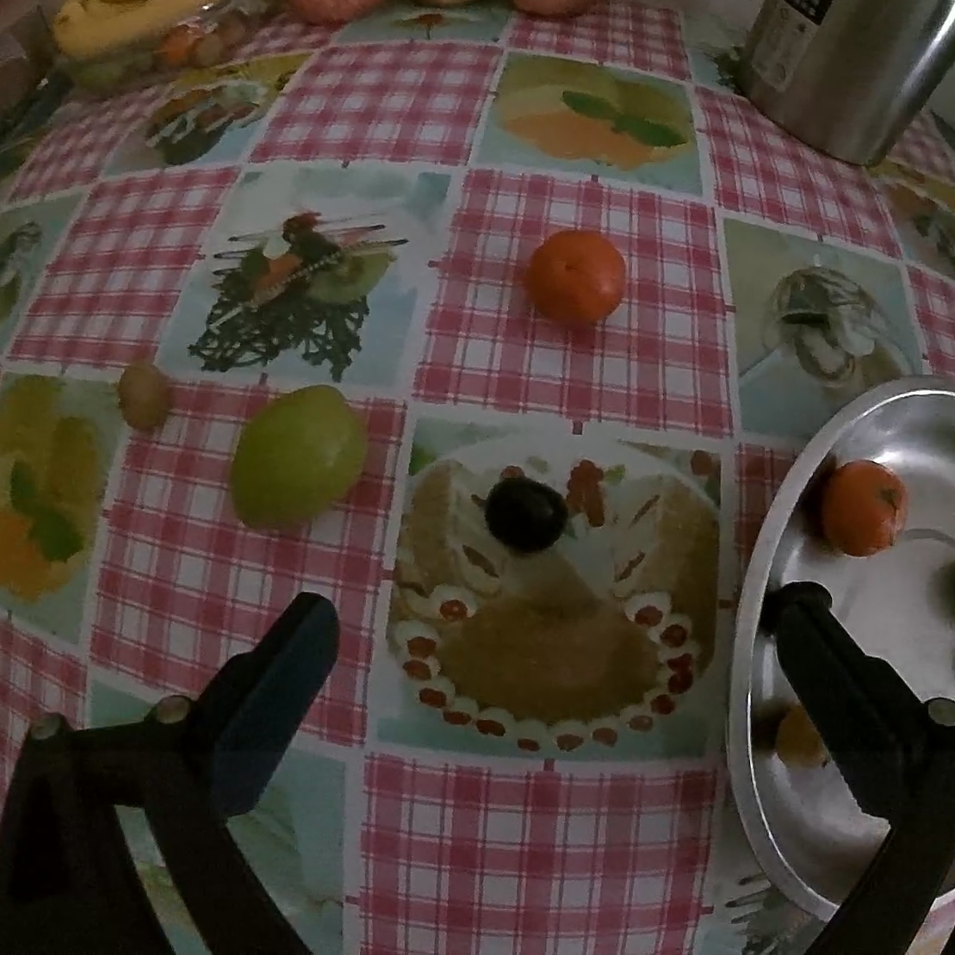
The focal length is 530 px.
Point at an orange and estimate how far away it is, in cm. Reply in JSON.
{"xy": [575, 276], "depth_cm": 18.0}
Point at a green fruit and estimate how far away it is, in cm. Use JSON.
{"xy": [302, 451], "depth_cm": 14.5}
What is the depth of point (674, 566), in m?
0.18
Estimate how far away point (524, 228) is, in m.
0.22
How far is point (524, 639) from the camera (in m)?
0.17
